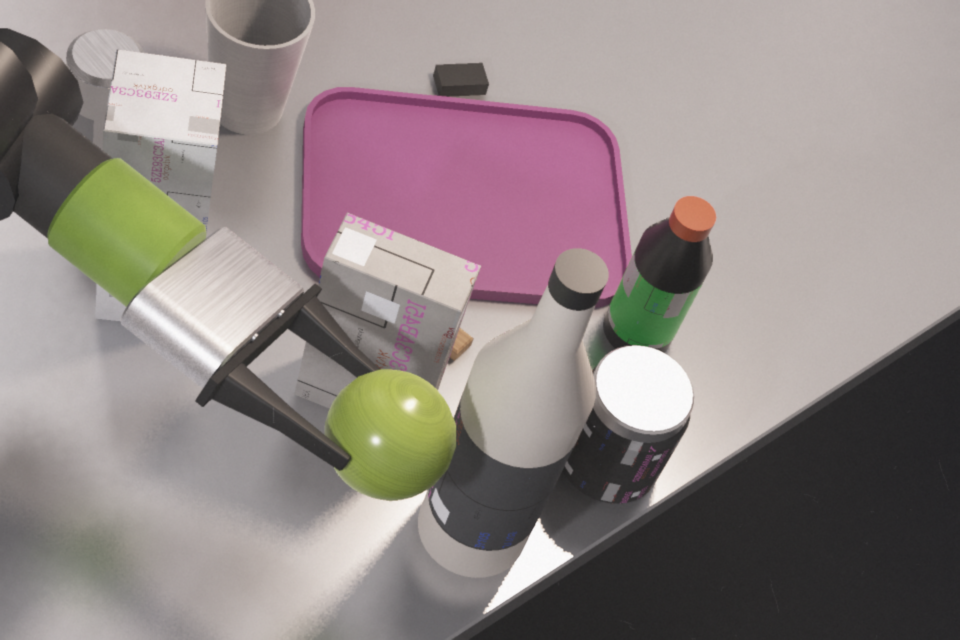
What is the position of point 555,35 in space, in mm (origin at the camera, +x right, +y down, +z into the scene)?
(64, -240, 1474)

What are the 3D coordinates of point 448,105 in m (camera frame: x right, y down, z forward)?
(-0.025, -0.171, 1.395)

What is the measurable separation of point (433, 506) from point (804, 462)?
106.8cm

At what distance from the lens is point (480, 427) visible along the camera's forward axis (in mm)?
1038

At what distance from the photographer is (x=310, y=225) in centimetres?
130.5

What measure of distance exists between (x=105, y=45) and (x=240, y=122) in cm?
16.3

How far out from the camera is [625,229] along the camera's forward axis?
135.3cm

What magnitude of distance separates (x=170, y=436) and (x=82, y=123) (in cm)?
22.6

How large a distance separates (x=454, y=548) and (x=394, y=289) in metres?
0.181

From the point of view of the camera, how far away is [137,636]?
1099mm

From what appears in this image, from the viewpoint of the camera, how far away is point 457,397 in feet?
4.098

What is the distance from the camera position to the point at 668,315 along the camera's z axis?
125.4 centimetres

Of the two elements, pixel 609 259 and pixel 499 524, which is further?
pixel 609 259

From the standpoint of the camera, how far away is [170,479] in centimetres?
116.6

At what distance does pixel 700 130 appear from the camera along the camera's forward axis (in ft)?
4.745

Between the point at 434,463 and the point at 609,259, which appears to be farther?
the point at 609,259

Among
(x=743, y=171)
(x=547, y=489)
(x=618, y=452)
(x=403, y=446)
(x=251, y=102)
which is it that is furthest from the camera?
(x=743, y=171)
